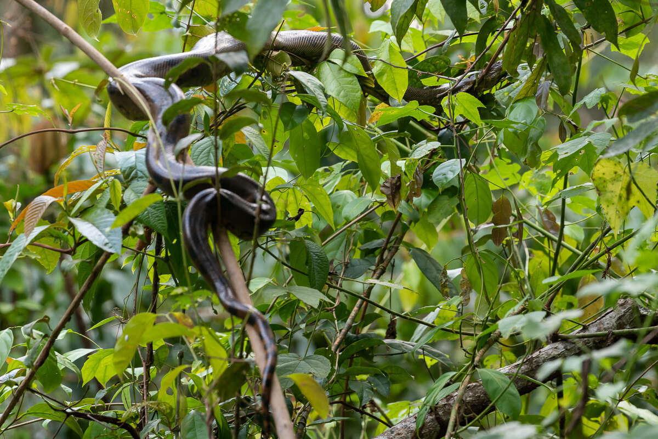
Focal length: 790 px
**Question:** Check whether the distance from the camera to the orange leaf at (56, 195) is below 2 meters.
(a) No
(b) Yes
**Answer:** (b) Yes

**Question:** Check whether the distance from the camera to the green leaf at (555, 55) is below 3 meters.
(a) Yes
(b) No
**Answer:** (a) Yes

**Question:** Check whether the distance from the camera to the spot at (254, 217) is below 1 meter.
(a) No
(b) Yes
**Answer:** (a) No

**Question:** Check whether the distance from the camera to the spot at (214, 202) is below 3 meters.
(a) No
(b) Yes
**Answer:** (b) Yes

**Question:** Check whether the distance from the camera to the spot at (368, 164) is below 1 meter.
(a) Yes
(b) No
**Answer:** (b) No

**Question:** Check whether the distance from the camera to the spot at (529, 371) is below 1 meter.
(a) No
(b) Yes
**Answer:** (a) No

